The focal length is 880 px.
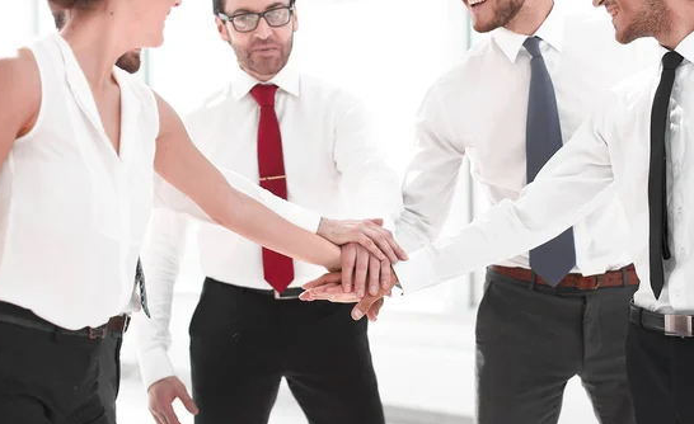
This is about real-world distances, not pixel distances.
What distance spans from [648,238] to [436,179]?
3.41 ft

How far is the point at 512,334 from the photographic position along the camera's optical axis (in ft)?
8.30

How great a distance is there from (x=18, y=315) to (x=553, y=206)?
1377mm

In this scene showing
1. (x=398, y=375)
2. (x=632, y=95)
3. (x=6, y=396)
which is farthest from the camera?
(x=398, y=375)

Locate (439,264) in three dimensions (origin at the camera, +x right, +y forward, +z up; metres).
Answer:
(0.26, 2.49, -0.15)

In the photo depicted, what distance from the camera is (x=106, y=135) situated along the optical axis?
63.7 inches

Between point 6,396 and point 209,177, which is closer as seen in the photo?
point 6,396

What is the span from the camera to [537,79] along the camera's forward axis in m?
2.58

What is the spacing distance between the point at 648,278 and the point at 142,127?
3.63 ft

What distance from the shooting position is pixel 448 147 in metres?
2.80

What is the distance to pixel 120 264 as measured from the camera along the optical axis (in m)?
1.63

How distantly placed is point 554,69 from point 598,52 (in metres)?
0.14

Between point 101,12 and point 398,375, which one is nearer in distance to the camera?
point 101,12

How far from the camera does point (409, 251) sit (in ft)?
9.19

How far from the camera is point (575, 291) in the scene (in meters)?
2.51

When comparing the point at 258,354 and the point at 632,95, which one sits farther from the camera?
the point at 258,354

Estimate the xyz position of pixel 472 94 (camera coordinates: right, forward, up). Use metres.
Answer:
(0.39, 2.72, 0.36)

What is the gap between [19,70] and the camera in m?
1.46

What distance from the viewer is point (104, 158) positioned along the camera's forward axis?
160 centimetres

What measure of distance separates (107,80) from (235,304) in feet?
3.43

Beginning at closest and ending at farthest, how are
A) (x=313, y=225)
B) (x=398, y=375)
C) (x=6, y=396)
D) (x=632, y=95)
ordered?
1. (x=6, y=396)
2. (x=632, y=95)
3. (x=313, y=225)
4. (x=398, y=375)

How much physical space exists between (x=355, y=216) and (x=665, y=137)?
111 centimetres

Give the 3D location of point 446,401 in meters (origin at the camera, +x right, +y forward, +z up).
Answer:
(0.53, 4.73, -1.02)
